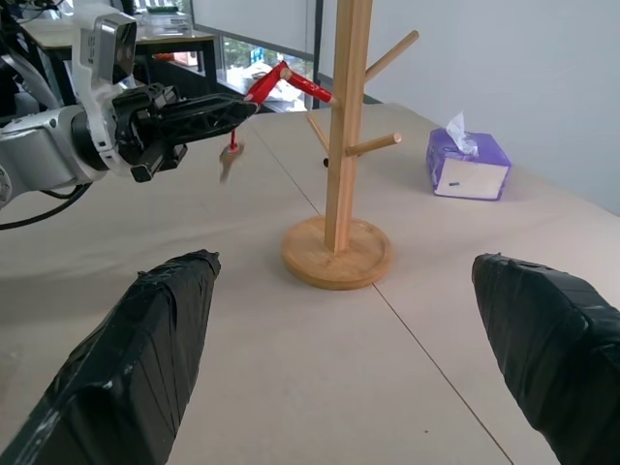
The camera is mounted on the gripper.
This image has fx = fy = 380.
Depth-wise, of the spot at (320, 303) and the spot at (455, 194), the nearer is the spot at (320, 303).
Between the spot at (267, 401) and the spot at (279, 302), the one more in the foreground is the spot at (267, 401).
In camera coordinates, the spot at (356, 428) has a depth of 27 centimeters.
